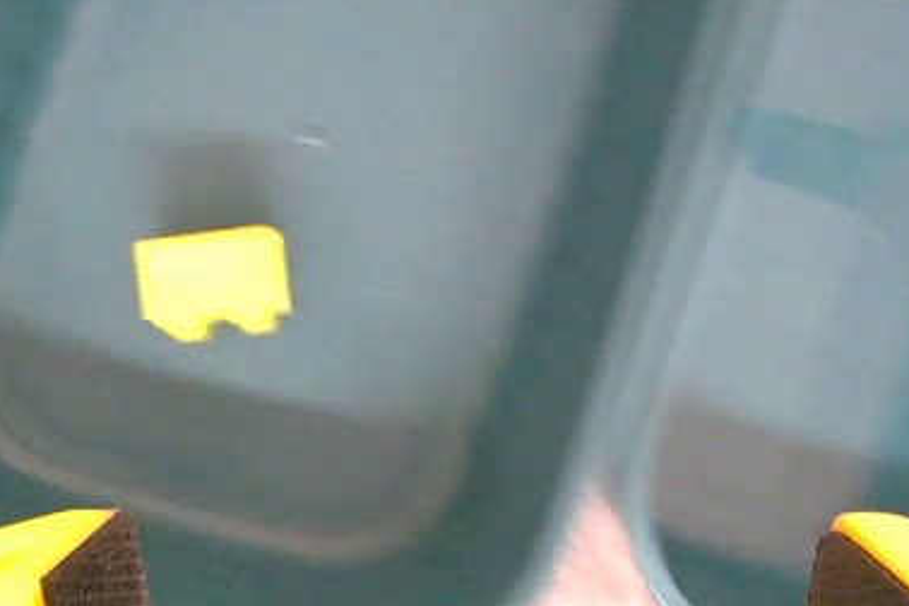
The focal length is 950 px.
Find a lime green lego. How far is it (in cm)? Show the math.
Location: (217, 277)
Edges: (140, 295), (286, 276)
Apparent size = sqrt((286 - 140)^2 + (295 - 276)^2) = 147 px
Real size ≈ 3.4 cm
Distance = focal length * real size / apparent size = 950 * 3.4 / 147 = 22.0 cm
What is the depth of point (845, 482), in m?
0.288
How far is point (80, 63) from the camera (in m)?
0.244
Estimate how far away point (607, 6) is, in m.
0.270
